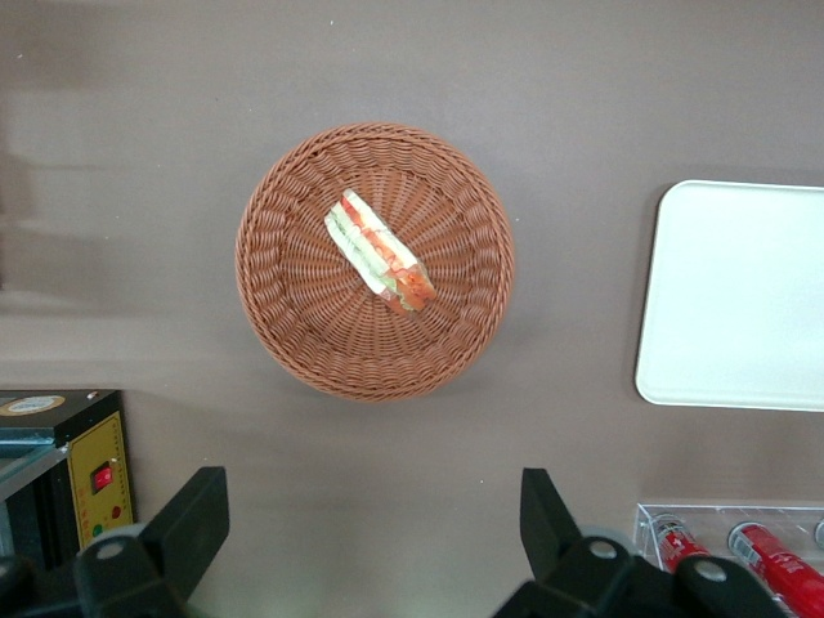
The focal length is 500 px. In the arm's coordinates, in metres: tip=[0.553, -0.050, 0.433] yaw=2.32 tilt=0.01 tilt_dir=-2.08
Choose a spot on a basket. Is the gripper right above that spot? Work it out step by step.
Basket: at (316, 316)
Where the gripper would land: (404, 303)
Gap right in the image ~ -0.101 m
Gap up in the image ~ -0.012 m
Image right, in the arm's axes = (cos(yaw), sin(yaw)) = (cos(2.32), sin(2.32)) = (-0.681, 0.732)
Image up, in the arm's axes = (-sin(yaw), cos(yaw)) = (-0.732, -0.681)
Move = gap right * image right + gap up * image up = -0.101 * (-0.681, 0.732) + (-0.012) * (-0.732, -0.681) = (0.078, -0.066) m
Target = tip + move = (0.553, -0.050) + (0.078, -0.066) = (0.631, -0.116) m
Length of the move = sqrt(0.078**2 + (-0.066)**2) = 0.102 m
Lined up (within 0.02 m)? 0.102 >= 0.02, so no
